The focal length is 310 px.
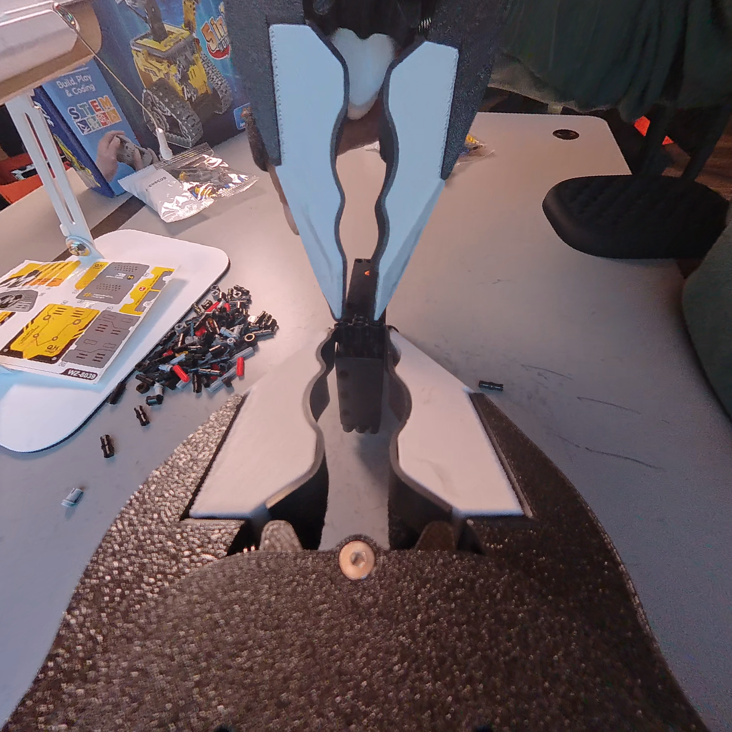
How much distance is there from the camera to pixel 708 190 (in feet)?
1.062

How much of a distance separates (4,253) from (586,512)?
1.769 ft

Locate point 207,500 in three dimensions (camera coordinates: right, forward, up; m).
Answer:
(-0.034, 0.065, -0.029)

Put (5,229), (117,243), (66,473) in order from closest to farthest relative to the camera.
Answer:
(66,473)
(117,243)
(5,229)

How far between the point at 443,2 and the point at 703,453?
26.7 centimetres

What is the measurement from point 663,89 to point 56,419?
50.1 cm

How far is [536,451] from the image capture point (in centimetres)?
7.7

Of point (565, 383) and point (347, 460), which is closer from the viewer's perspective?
point (347, 460)

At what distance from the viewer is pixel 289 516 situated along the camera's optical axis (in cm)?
6.7

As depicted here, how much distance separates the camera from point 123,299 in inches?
10.57

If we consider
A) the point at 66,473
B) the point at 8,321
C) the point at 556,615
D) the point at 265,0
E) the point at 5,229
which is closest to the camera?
the point at 556,615

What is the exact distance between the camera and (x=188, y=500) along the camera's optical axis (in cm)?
6.5

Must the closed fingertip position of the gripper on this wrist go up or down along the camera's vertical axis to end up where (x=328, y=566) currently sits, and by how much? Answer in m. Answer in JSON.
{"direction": "down", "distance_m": 0.048}

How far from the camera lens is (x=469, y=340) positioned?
24.5 cm

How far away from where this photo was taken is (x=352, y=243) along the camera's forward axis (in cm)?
32.3

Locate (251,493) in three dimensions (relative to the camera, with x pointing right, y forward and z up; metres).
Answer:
(-0.025, 0.067, -0.028)

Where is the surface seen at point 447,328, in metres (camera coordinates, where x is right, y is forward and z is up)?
(0.067, 0.253, 0.031)

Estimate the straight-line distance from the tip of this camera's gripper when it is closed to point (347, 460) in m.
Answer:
0.086

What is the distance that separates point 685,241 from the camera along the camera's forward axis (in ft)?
0.924

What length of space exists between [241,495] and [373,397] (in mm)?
105

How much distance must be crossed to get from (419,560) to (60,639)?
17.5cm

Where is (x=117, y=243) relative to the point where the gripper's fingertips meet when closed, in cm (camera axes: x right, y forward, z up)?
(-26.8, 17.8, 11.8)

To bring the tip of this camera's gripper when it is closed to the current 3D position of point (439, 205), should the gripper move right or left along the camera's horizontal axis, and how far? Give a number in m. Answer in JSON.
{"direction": "right", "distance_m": 0.085}

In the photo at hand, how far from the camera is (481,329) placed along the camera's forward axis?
0.251m

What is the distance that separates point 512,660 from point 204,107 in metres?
0.615

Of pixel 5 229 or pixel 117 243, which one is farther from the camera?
pixel 5 229

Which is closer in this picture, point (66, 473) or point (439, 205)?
point (66, 473)
